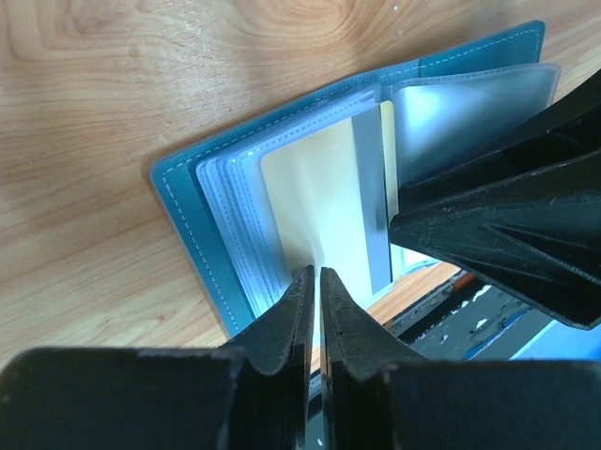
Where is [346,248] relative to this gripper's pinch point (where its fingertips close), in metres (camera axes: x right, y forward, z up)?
(0.012, 0.009, 0.010)

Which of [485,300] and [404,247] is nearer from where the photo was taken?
[404,247]

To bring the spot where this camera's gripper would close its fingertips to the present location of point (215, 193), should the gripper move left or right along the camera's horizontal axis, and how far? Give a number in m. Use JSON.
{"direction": "left", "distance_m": 0.031}

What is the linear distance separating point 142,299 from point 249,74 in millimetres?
81

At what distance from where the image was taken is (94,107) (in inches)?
4.20

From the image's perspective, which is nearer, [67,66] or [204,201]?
[67,66]

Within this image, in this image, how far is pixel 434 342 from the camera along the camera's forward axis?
0.877ft

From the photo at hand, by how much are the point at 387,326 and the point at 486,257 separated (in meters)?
0.094

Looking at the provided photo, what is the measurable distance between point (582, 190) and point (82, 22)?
5.44 inches

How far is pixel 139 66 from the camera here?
108 mm

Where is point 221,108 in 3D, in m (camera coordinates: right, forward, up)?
(-0.024, 0.124, 0.035)

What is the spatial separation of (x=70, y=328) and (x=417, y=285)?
6.57 inches

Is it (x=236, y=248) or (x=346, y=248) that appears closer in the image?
(x=236, y=248)

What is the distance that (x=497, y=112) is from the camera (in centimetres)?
15.1

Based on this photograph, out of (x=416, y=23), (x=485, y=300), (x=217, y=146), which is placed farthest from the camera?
(x=485, y=300)

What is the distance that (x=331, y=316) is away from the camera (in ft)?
0.317

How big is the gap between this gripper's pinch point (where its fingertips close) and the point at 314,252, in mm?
9

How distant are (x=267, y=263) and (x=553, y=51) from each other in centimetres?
18.3

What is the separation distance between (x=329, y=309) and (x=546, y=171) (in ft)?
0.271

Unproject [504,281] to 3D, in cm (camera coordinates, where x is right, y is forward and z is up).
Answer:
(7.9, 15.2, -2.2)

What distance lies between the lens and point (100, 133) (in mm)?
110

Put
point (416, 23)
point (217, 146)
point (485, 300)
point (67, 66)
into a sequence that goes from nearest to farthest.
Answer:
point (67, 66)
point (217, 146)
point (416, 23)
point (485, 300)

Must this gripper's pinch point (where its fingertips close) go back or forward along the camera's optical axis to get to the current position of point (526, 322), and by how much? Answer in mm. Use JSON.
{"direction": "forward", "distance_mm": 183}

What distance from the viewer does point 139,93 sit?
111 millimetres

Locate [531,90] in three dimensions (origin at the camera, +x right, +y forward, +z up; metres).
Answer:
(0.087, 0.148, 0.051)

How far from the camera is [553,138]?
13.5cm

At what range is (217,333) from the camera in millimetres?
161
